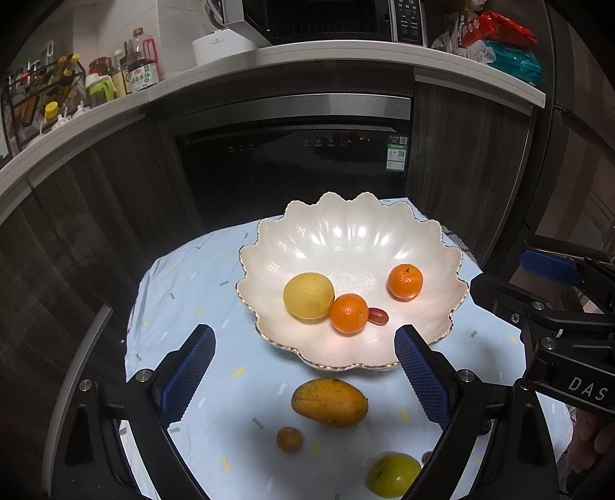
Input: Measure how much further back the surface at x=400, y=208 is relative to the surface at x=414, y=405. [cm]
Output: 14.3
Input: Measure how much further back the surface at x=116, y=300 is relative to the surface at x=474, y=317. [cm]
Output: 17.1
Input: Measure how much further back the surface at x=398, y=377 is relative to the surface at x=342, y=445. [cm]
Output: 4.6
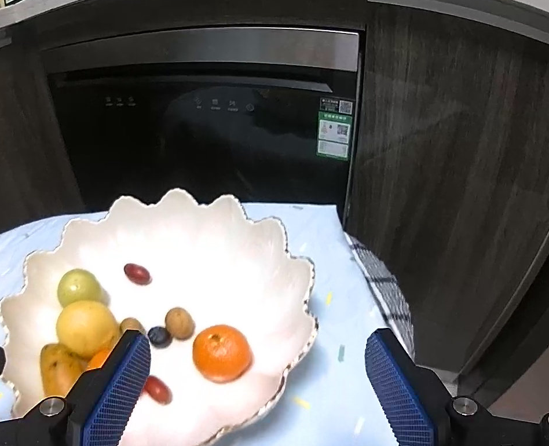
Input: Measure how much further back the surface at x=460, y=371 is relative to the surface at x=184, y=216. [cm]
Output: 28.8
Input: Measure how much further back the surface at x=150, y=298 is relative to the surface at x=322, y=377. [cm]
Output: 6.5
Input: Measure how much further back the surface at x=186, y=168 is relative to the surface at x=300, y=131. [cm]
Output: 11.1
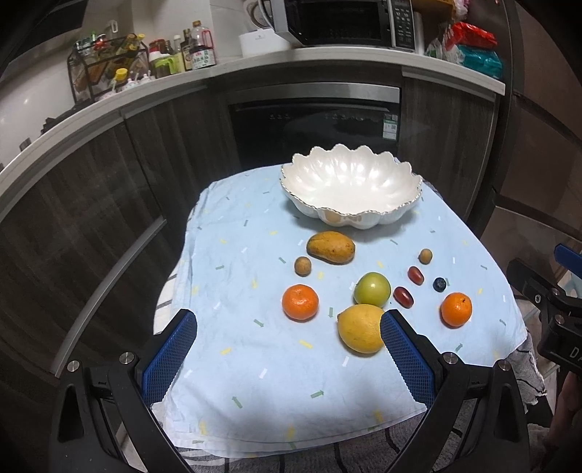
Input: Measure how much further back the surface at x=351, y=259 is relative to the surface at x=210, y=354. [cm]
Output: 9.1
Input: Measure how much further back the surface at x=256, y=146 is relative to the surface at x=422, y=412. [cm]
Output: 61.2
